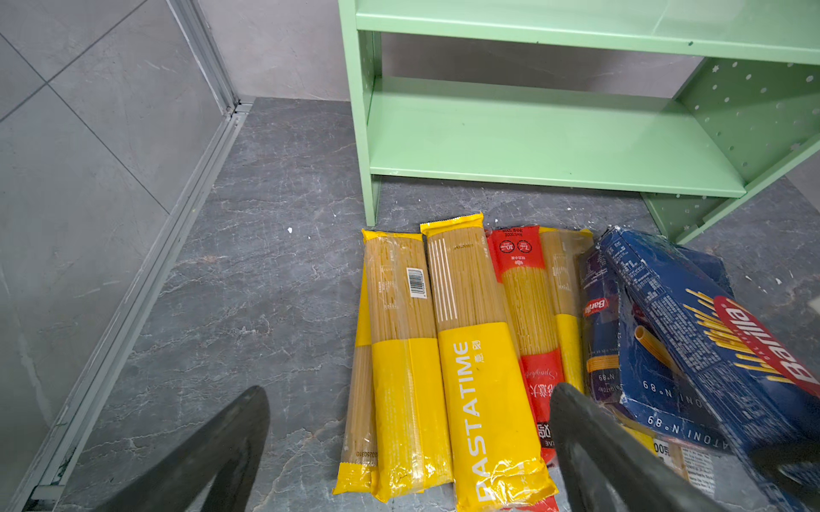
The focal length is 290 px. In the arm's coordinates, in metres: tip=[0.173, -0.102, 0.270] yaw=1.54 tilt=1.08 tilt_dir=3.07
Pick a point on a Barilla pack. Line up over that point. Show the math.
Barilla pack: at (709, 336)
Going straight down, the gripper lands at: (391, 441)
Offset right in the image ≈ 0.270 m
Offset up in the image ≈ 0.067 m
Image right, in the arm's axes = (cos(yaw), sin(yaw)) = (cos(1.54), sin(1.54)) = (0.031, 1.000)
Image up, in the arm's axes = (-sin(yaw), cos(yaw)) = (-1.000, 0.031)
Move = offset right × image right + offset up × image up = 0.270 × (0.031, 1.000) + 0.067 × (-1.000, 0.031) = (-0.059, 0.272) m
Target = tip + move = (0.173, -0.102) + (-0.059, 0.272) = (0.114, 0.170) m
Length of the move = √((-0.059)² + 0.272²) = 0.278 m
Lined up to begin with (within 0.02 m)? 0.278 ≥ 0.02, so no
